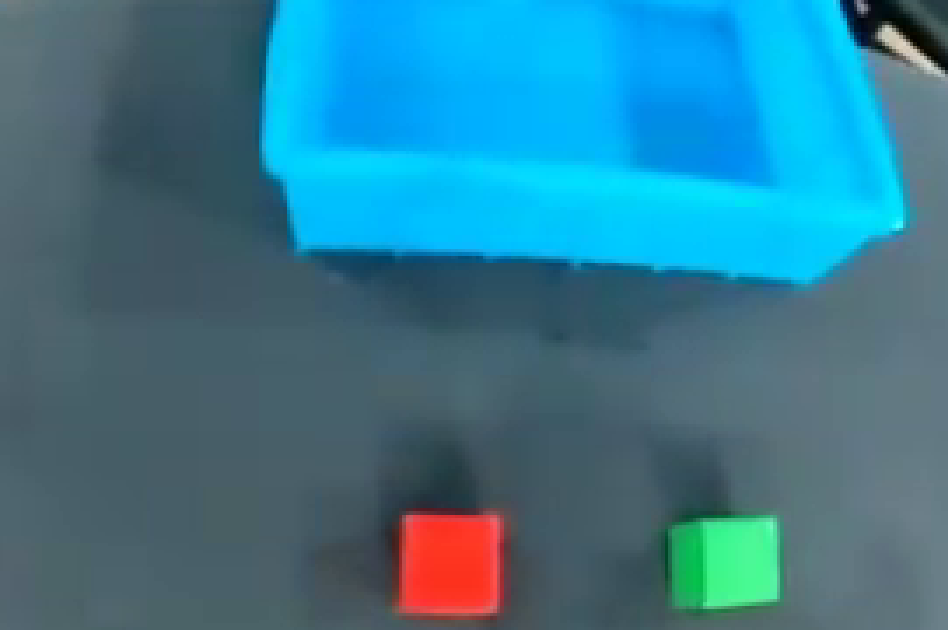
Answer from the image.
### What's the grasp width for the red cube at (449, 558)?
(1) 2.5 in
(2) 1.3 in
(2) 1.3 in

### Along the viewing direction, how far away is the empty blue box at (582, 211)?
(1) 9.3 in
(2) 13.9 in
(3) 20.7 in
(1) 9.3 in

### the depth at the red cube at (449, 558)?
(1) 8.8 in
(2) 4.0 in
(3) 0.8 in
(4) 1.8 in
(1) 8.8 in

